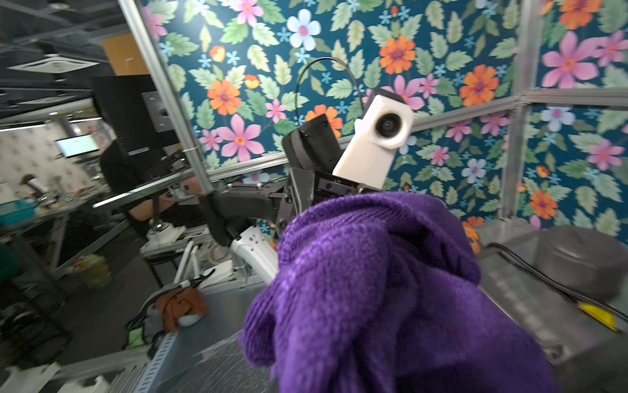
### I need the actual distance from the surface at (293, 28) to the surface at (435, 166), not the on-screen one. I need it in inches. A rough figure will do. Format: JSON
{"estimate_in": 23}

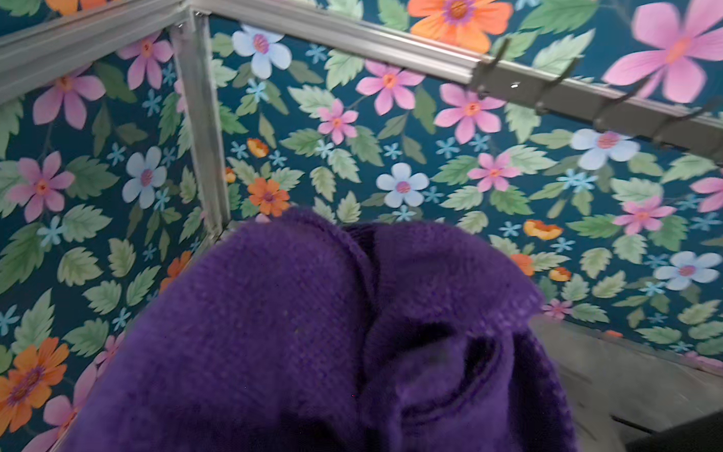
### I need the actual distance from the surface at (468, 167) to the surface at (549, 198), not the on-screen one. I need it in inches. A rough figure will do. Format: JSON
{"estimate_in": 5}

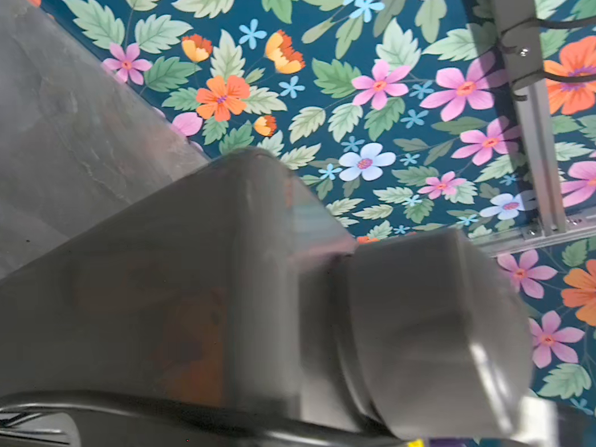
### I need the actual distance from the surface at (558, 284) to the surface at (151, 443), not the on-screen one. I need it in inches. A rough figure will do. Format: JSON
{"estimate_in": 36}

